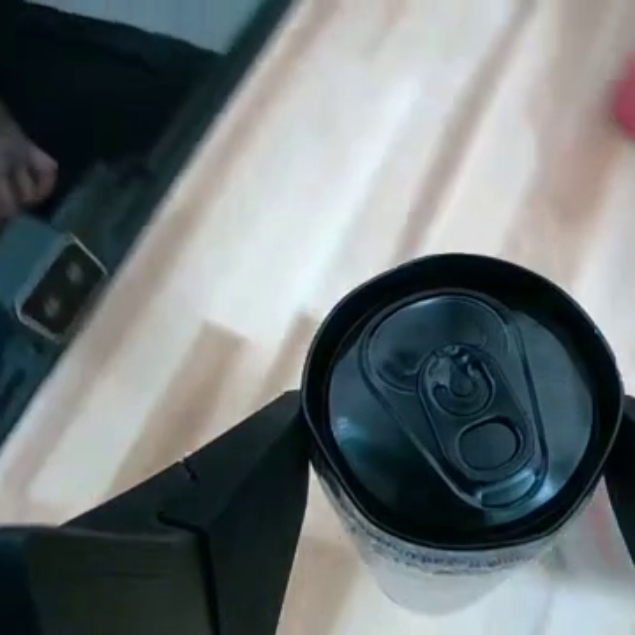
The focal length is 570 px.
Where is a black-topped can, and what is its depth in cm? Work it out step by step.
Pixel: (464, 394)
Edge pixels: (379, 276), (545, 547)
Span in pixels = √((545 - 379)² + (547 - 276)²) = 318 px
Actual span ≈ 5.3 cm
Distance = focal length · actual span / span in pixels = 570 · 5.3 / 318 = 9.5 cm
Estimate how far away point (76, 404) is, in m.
0.281
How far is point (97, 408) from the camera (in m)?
0.282
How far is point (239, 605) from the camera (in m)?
0.072
